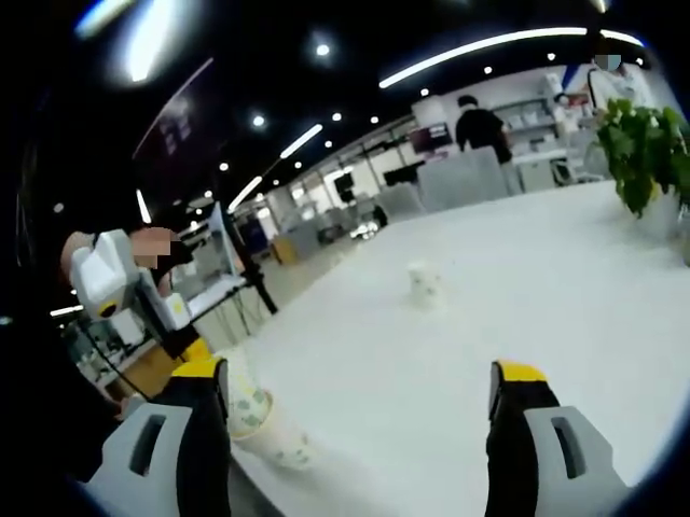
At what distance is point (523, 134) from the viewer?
3.013 meters

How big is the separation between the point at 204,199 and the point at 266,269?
2398 millimetres

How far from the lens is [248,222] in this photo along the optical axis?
5.089m

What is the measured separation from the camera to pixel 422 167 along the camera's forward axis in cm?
109.2

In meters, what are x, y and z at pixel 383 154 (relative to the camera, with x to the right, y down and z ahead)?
(0.667, -2.643, 5.150)

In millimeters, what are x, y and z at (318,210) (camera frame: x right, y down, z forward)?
(-899, -1253, 5384)

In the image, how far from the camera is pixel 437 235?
0.788 meters

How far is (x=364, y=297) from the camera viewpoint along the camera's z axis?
56.4cm

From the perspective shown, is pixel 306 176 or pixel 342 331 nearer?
pixel 342 331

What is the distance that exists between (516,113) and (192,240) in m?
7.775

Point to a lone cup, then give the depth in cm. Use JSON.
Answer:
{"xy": [425, 284], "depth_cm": 38.7}

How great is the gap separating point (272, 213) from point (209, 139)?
16.576 ft

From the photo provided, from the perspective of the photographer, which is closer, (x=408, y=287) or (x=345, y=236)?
(x=408, y=287)

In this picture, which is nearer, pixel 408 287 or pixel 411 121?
pixel 408 287

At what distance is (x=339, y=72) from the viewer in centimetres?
267.4

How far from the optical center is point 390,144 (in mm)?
4991

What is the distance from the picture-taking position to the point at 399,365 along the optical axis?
305 millimetres

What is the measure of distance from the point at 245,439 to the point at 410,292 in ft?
1.400
